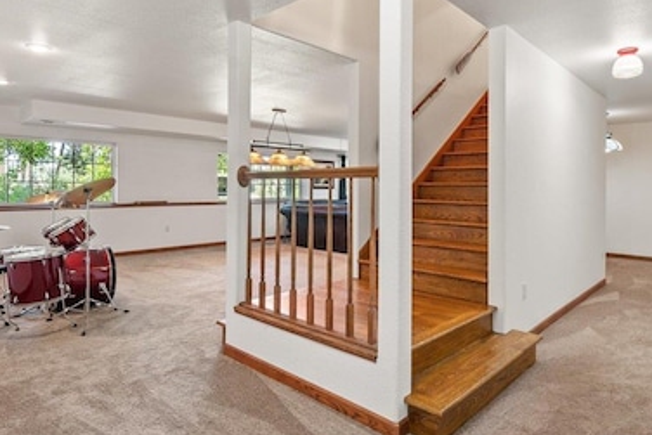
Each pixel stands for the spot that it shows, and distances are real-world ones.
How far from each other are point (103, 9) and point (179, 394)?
7.85 feet

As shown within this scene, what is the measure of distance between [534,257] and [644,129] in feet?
16.9

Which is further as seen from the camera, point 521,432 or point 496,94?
point 496,94

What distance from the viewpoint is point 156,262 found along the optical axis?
6.81 m

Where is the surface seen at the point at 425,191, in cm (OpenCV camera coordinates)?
(99, -27, 440)

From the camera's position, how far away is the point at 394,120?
2.02 m

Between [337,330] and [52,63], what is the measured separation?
141 inches

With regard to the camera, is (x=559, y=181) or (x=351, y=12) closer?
(x=351, y=12)

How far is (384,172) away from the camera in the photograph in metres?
2.08

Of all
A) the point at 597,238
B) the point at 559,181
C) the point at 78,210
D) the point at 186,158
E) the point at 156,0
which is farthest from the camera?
the point at 186,158

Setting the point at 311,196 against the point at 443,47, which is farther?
the point at 443,47

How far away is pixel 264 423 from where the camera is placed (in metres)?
2.19

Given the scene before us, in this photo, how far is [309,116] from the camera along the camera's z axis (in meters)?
7.16

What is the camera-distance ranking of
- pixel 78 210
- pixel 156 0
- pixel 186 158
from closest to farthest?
pixel 156 0 < pixel 78 210 < pixel 186 158

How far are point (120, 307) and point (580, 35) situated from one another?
4480 millimetres

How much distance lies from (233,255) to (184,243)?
5.49 meters

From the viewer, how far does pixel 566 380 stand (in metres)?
2.71

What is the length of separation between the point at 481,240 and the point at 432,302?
32.3 inches

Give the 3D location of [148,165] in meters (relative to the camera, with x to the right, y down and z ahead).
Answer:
(-3.08, -0.92, 7.64)

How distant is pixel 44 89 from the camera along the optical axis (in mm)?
5076

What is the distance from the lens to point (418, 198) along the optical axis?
443cm

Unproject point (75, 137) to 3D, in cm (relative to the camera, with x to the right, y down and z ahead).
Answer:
(-386, -124, 677)

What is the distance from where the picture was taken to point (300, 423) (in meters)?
2.19
